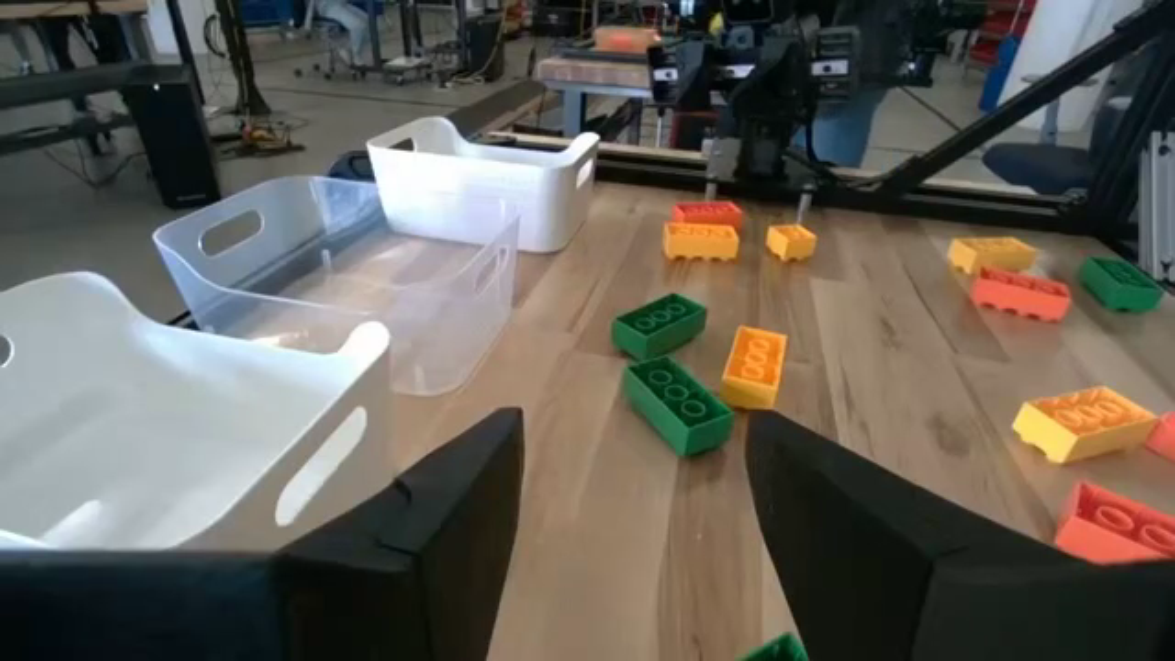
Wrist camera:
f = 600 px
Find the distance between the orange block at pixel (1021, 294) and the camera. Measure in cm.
The camera is 46.9 centimeters from the orange block at pixel (1021, 294).
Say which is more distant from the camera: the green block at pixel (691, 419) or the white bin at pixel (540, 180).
The white bin is farther.
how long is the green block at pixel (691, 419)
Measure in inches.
Probably 2.7 inches.
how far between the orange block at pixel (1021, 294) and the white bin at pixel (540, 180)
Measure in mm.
Around 399 millimeters, point to point.
